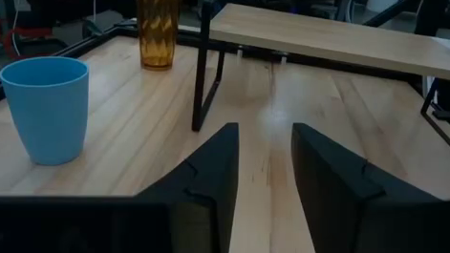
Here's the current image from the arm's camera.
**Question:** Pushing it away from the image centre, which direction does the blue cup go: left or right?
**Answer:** Left.

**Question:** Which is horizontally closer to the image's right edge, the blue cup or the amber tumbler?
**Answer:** The amber tumbler.

